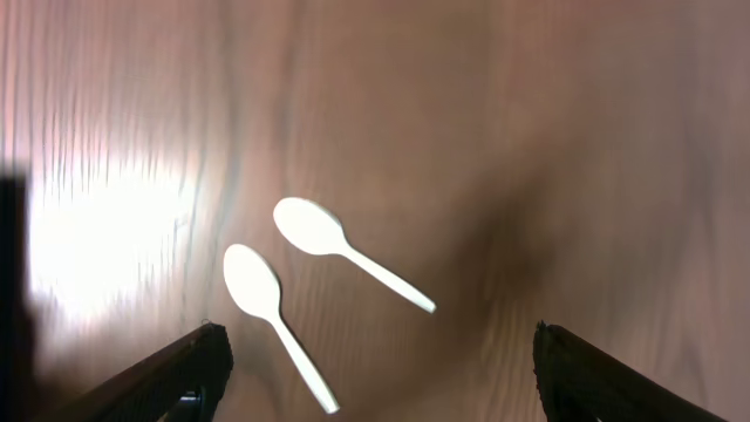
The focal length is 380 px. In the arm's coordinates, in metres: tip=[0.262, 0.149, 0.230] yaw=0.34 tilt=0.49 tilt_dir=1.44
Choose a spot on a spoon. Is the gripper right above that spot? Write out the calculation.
Spoon: at (308, 224)
Going straight down, the gripper lands at: (309, 243)
Offset right in the picture ~ -0.001 m
Offset up in the picture ~ 0.016 m
Picture right, in the arm's axes = (cos(yaw), sin(yaw)) = (cos(0.34), sin(0.34)) = (0.943, 0.333)
Picture up, in the arm's axes = (-sin(yaw), cos(yaw)) = (-0.333, 0.943)
Move = offset right * picture right + offset up * picture up = -0.001 * (0.943, 0.333) + 0.016 * (-0.333, 0.943) = (-0.006, 0.015) m
Target = tip + move = (0.262, 0.149) + (-0.006, 0.015) = (0.256, 0.164) m
Length of the move = sqrt((-0.006)**2 + 0.015**2) = 0.016 m
Lined up (within 0.02 m)? 0.016 < 0.02, so yes
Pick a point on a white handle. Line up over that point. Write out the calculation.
White handle: at (389, 279)
Going straight down, the gripper lands at: (309, 243)
Offset right in the picture ~ 0.072 m
Offset up in the picture ~ -0.034 m
Picture right, in the arm's axes = (cos(yaw), sin(yaw)) = (cos(0.34), sin(0.34)) = (0.943, 0.333)
Picture up, in the arm's axes = (-sin(yaw), cos(yaw)) = (-0.333, 0.943)
Move = offset right * picture right + offset up * picture up = 0.072 * (0.943, 0.333) + (-0.034) * (-0.333, 0.943) = (0.079, -0.008) m
Target = tip + move = (0.262, 0.149) + (0.079, -0.008) = (0.341, 0.141) m
Length of the move = sqrt(0.079**2 + (-0.008)**2) = 0.079 m
Already lined up (within 0.02 m)? 0.079 >= 0.02, so no
